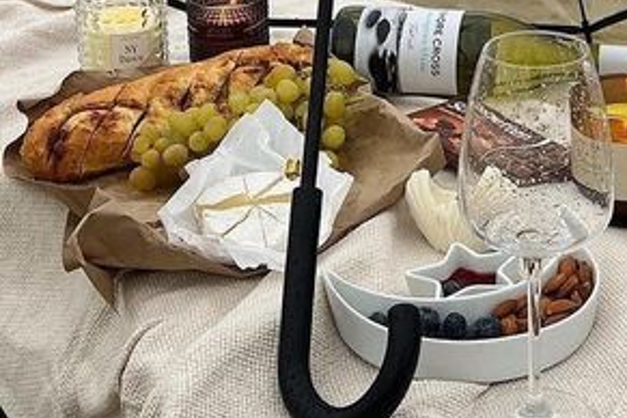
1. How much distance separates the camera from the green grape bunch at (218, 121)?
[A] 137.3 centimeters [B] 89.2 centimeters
A
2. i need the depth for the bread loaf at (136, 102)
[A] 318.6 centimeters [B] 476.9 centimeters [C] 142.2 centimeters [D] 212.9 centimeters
C
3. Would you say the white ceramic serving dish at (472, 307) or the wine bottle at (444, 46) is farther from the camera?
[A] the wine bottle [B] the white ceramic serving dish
A
